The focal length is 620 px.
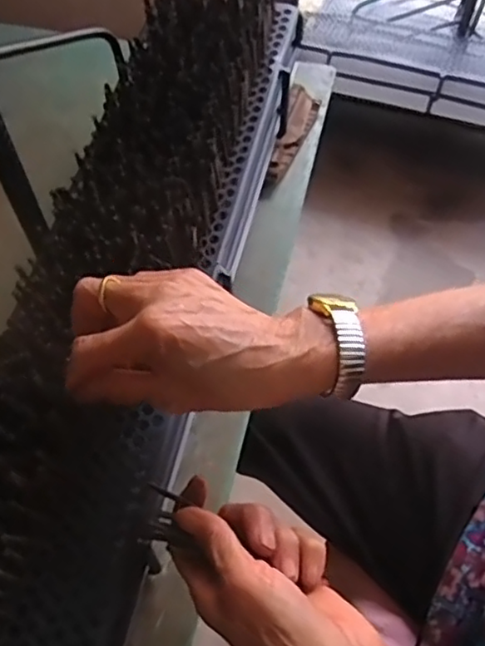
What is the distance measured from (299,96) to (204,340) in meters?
0.432

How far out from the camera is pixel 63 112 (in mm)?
713

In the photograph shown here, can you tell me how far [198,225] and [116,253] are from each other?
0.207 ft

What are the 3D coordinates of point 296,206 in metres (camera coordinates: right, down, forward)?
(0.052, -0.115, 0.638)

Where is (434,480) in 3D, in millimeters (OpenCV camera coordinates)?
(160, 133, 530)

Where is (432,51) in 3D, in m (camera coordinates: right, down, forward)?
(0.389, -0.561, 1.379)

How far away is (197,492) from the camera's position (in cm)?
37.2

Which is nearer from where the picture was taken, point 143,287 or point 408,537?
point 143,287

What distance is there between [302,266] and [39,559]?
39.28 inches

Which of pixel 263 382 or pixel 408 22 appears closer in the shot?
pixel 263 382

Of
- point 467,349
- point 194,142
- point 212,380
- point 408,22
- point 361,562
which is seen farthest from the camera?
point 408,22

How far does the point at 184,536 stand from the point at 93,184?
27.2 centimetres

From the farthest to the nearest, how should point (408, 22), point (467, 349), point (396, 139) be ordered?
point (396, 139)
point (408, 22)
point (467, 349)

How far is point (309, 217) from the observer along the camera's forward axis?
1354 mm

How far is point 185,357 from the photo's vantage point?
0.322 m

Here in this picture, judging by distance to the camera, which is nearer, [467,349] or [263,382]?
[263,382]

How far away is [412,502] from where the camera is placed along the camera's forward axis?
534 mm

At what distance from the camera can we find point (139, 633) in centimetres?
41.5

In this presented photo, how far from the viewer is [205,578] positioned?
0.332m

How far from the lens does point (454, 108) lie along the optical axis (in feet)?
4.197

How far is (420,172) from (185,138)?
1171mm

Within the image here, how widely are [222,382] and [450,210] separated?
1.322 metres

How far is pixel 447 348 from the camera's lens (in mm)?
367
